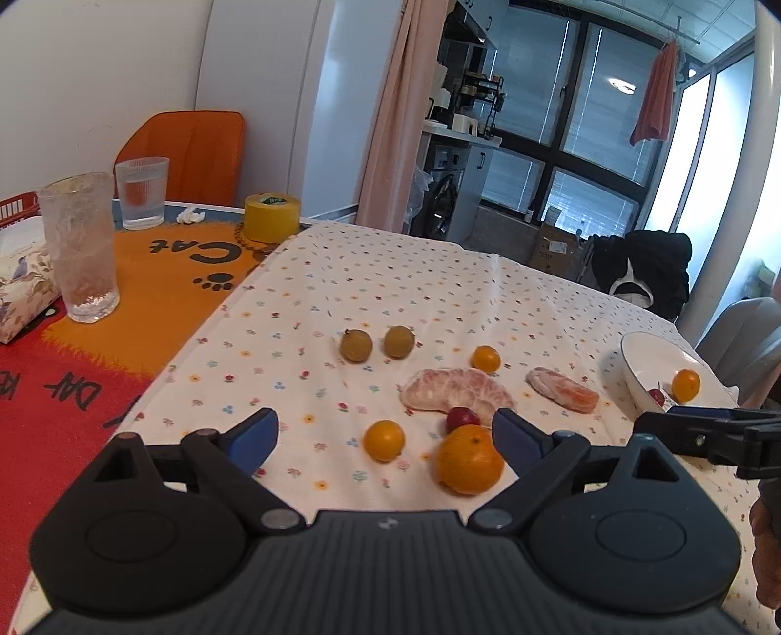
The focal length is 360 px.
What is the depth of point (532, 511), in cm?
6.1
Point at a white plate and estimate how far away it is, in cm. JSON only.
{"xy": [652, 360], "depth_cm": 36.2}
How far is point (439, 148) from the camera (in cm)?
157.9
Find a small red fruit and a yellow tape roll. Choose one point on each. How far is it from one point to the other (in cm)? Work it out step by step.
Small red fruit: at (459, 415), depth: about 23.3 cm
Yellow tape roll: at (269, 215), depth: about 43.8 cm
Offset in the image plane: about 28.4 cm
Depth offset = 43.8 - 23.3 = 20.5 cm
Straight-line distance = sqrt(offset in the image plane^2 + depth offset^2) = sqrt(28.4^2 + 20.5^2) = 35.0 cm
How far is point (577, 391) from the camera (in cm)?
28.1
